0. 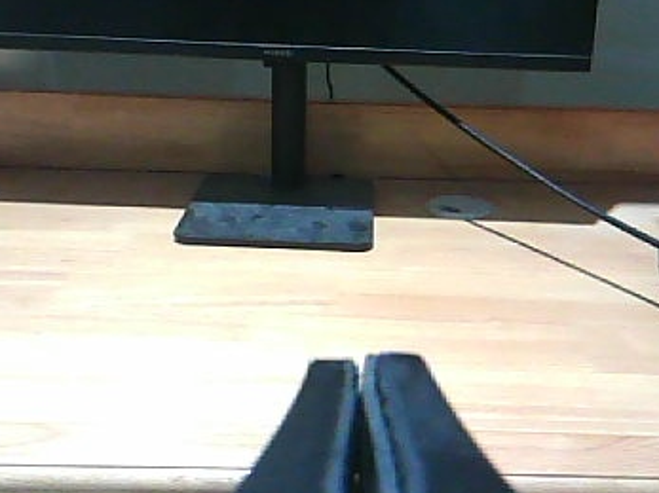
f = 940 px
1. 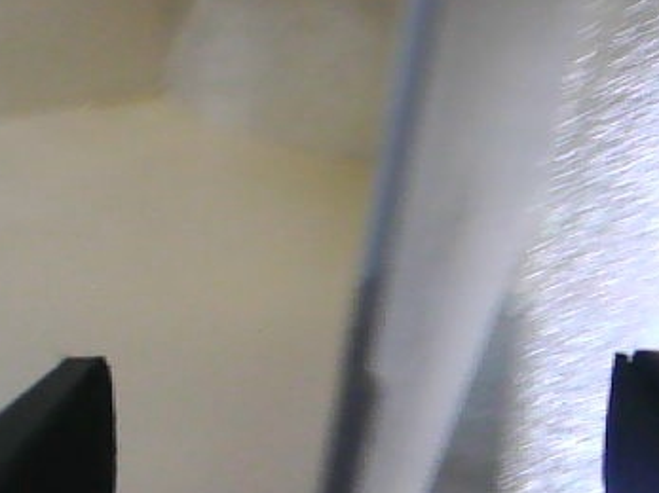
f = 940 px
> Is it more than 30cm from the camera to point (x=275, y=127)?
yes
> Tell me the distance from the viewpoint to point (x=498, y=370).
about 61.0cm
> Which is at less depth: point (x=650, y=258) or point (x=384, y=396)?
point (x=384, y=396)
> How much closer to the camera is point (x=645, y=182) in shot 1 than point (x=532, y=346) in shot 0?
12.5cm
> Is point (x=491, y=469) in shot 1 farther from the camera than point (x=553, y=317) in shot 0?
no
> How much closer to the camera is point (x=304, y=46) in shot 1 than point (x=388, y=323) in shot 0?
13.0cm
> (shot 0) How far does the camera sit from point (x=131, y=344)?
about 66.7cm
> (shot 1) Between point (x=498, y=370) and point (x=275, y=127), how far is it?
about 21.2cm
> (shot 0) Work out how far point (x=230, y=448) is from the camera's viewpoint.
about 55.6cm
